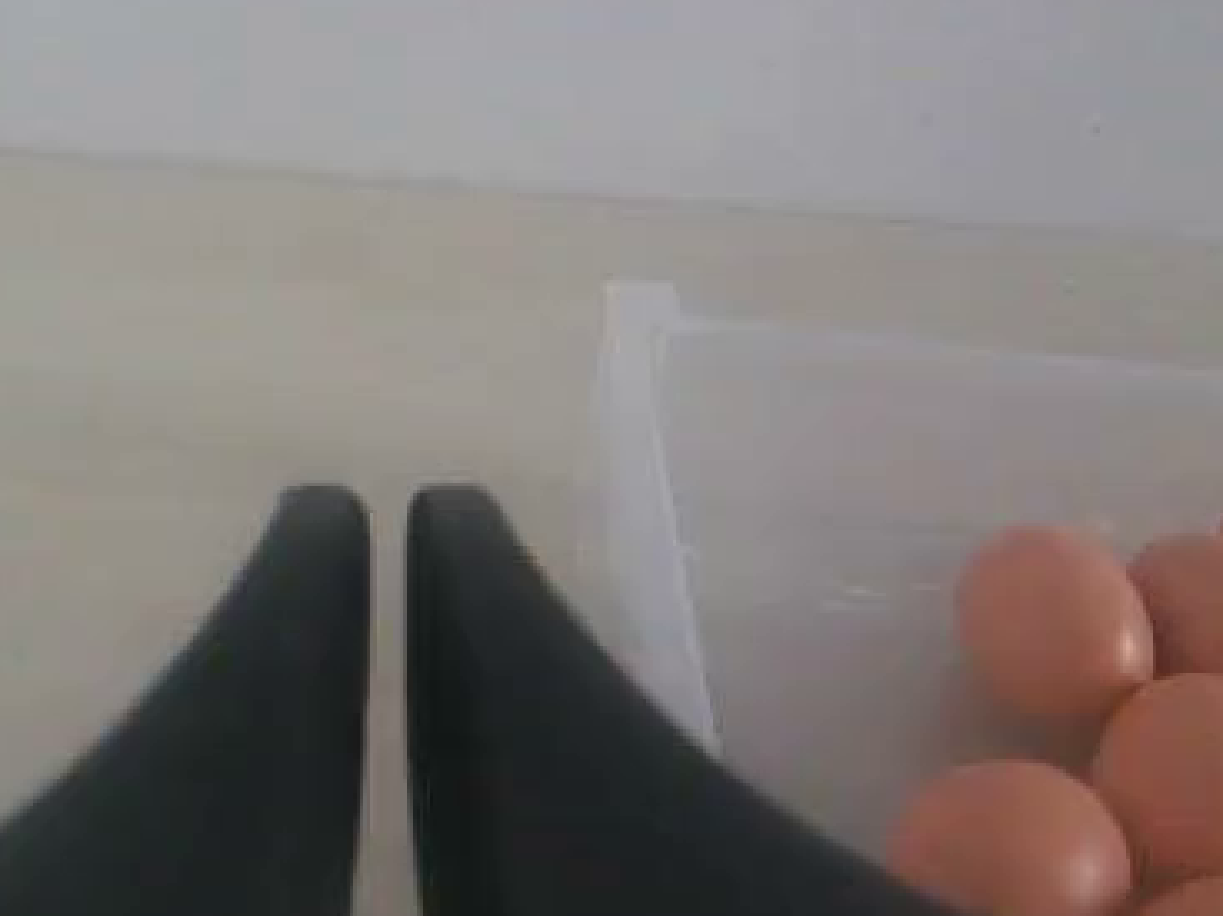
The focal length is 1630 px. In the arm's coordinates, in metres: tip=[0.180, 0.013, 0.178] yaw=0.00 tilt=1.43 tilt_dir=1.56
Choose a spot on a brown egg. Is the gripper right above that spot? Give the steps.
Brown egg: pixel (1201, 764)
Going straight down, the gripper lands: below the picture
Gap right in the picture ~ 0.169 m
Gap up in the picture ~ 0.152 m
Picture right, in the arm's axes = (cos(yaw), sin(yaw)) = (cos(0.00), sin(0.00)) = (1.000, 0.000)
Picture up, in the arm's axes = (-sin(yaw), cos(yaw)) = (0.000, 1.000)
Move = gap right * picture right + gap up * picture up = 0.169 * (1.000, 0.000) + 0.152 * (0.000, 1.000) = (0.169, 0.152) m
New position = tip + move = (0.180, 0.013) + (0.169, 0.152) = (0.349, 0.165) m
Distance to move = sqrt(0.169**2 + 0.152**2) = 0.227 m
Lined up (within 0.02 m)? 0.227 >= 0.02, so no
